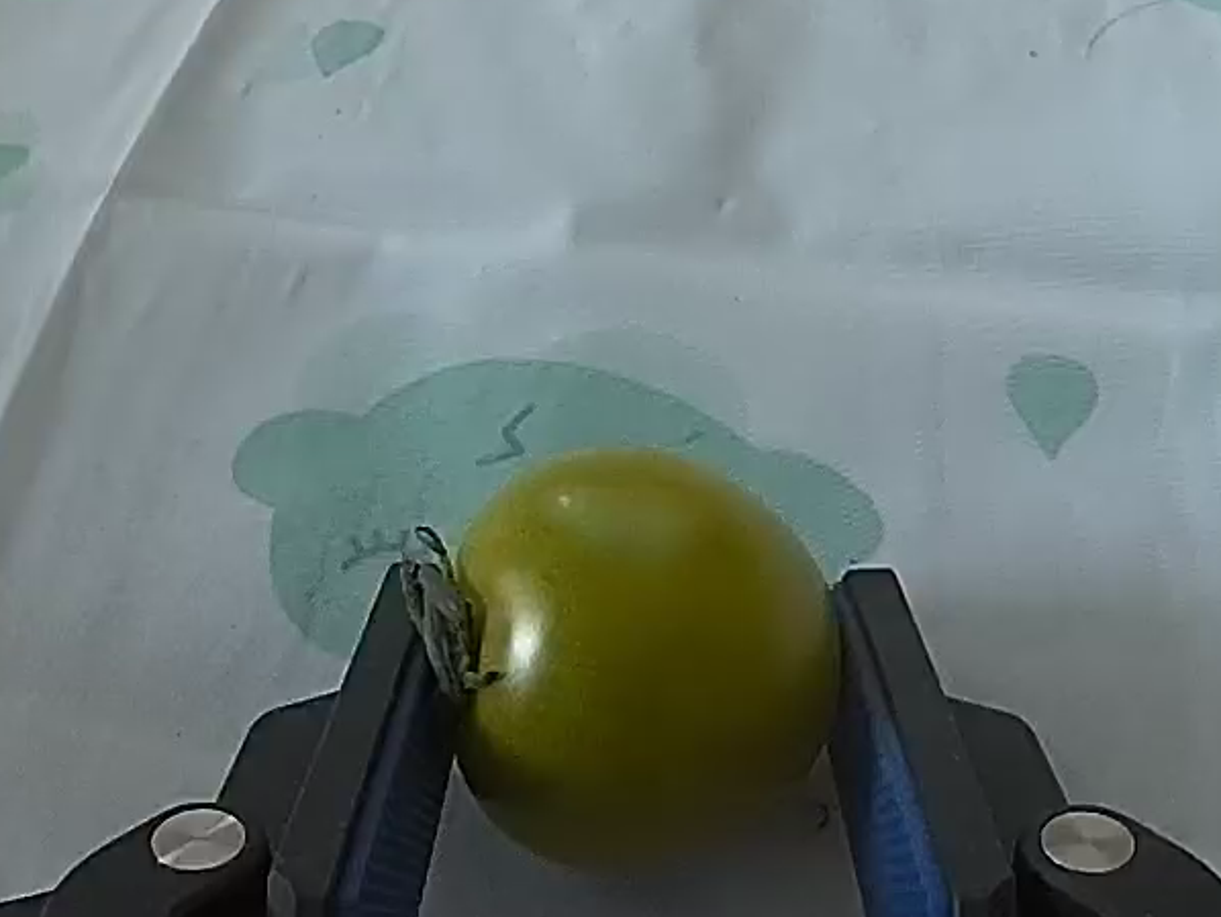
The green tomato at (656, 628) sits 9.6 cm from the camera.
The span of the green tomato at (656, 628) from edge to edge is 3.0 cm.
